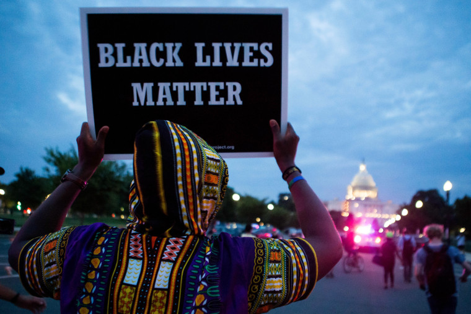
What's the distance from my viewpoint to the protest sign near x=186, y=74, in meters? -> 1.55 metres
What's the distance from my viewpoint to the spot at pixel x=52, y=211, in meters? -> 1.36 metres
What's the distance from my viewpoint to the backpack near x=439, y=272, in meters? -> 3.41 metres
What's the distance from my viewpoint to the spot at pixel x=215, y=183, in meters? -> 1.27 metres
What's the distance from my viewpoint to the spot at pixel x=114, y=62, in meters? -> 1.54 metres
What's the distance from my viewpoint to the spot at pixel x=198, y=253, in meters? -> 1.23 metres
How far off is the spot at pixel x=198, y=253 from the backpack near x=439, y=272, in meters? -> 2.78 metres
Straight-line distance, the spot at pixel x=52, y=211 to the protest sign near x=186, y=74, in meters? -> 0.61 metres
